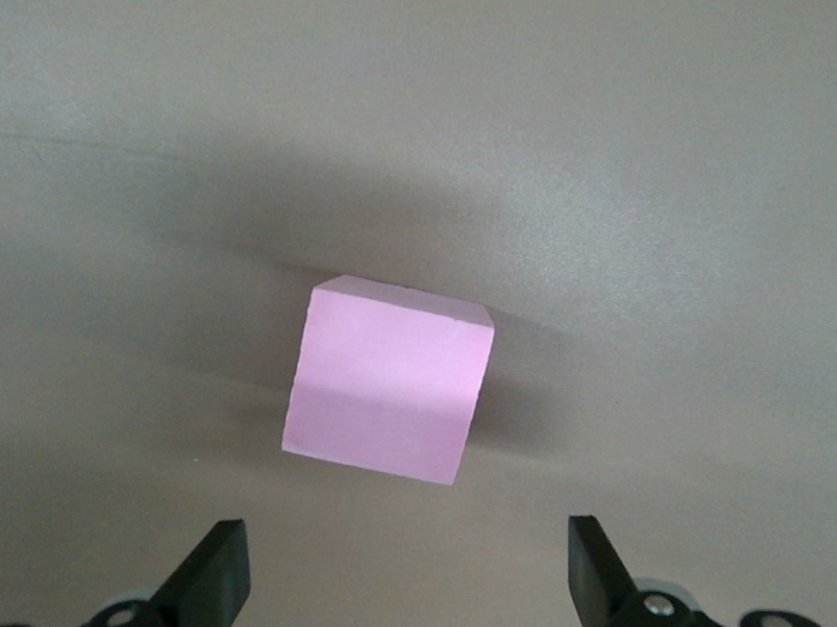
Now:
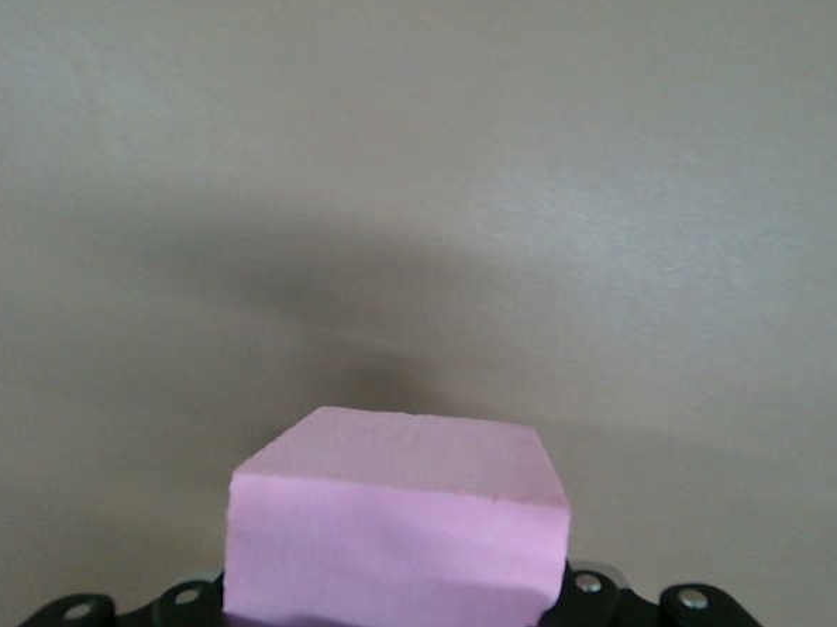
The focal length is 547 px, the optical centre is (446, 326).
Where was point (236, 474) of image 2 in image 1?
moved
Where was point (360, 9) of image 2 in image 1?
[35, 246]
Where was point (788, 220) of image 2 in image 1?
[466, 445]
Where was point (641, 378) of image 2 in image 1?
[342, 583]
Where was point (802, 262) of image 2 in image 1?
[482, 482]
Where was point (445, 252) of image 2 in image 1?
[146, 474]
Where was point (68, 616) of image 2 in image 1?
on the gripper
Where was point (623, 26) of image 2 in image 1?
[297, 269]
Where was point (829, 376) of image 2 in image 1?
[513, 579]
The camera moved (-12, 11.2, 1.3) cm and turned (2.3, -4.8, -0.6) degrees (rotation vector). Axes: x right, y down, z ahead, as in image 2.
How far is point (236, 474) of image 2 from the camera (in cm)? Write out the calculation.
Match in image 1: it moved, so can't triangulate
Estimated depth ≈ 10.4 cm
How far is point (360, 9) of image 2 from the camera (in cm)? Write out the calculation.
Match in image 1: (35, 246)
Lens distortion: small
Without the rotation = (35, 246) rotated by (-2.3, 4.8, 0.6) degrees = (105, 268)
Disparity in y = 268 - 9 = 259 px
Pixels from centre = 268 - 326 = -58 px
Depth = (focal length * move down - pixels from centre * move ahead) / disparity = (547 * 11.2 - (-58) * 1.3) / 259 = (6126.4 - (-75.4)) / 259 = 6201.8 / 259 = 23.9 cm
